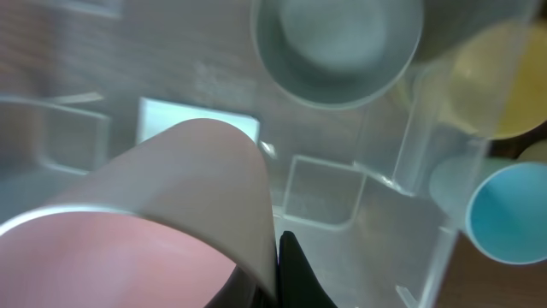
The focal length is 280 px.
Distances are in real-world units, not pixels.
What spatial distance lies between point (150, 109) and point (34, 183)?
17.1 cm

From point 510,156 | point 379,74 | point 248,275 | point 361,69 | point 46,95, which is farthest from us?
point 46,95

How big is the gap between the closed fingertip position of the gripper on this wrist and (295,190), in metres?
0.20

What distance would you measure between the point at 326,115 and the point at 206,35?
0.464ft

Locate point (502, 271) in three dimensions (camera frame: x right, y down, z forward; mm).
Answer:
(247, 127, 293)

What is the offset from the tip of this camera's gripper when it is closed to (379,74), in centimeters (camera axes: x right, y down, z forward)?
(8.7, -9.7, 12.4)

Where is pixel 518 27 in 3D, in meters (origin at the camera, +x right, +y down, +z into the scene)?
(0.166, -0.084, 0.184)

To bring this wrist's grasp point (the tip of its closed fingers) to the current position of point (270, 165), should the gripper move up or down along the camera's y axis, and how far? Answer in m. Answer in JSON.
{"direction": "up", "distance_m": 0.022}

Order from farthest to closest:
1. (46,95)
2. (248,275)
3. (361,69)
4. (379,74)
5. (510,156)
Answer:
1. (46,95)
2. (510,156)
3. (361,69)
4. (379,74)
5. (248,275)

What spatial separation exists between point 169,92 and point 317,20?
0.16 metres

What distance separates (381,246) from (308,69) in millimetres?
202

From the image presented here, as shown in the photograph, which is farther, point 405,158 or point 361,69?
point 405,158

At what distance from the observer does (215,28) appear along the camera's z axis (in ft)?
0.88

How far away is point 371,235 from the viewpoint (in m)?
0.30

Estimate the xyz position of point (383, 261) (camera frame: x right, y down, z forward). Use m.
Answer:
(0.123, 0.119, 0.302)

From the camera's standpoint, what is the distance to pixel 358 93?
0.22 m

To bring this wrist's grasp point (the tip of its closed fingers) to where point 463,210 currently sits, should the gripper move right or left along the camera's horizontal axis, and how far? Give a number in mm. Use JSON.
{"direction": "right", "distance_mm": 150}

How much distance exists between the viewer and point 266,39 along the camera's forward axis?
0.22 meters

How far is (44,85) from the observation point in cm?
29.7

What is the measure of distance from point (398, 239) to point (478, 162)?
4.28 inches

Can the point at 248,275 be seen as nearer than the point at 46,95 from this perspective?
Yes

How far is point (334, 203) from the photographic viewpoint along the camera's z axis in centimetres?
29.4

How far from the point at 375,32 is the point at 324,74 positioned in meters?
0.06

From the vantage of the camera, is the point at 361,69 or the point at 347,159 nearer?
the point at 361,69

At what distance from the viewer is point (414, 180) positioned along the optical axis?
0.28m

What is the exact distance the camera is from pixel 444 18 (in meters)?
0.26

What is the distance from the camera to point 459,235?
0.955 ft
